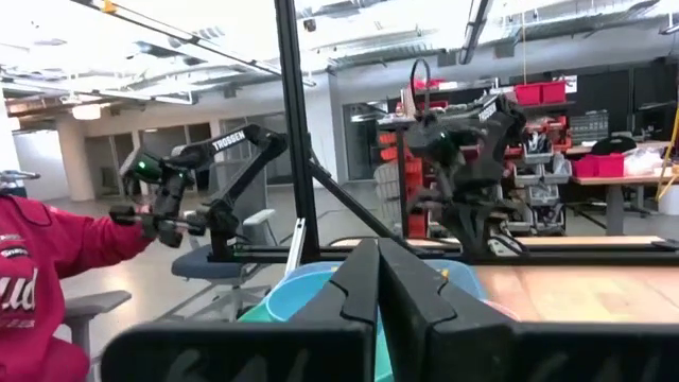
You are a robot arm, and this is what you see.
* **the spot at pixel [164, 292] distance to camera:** 2.80 m
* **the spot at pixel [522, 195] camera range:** 2.13 m
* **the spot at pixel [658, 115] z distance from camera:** 3.55 m
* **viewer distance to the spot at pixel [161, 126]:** 5.26 m
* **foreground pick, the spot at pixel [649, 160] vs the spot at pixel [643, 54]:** The spot at pixel [649, 160]
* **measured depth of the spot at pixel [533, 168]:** 2.06 m
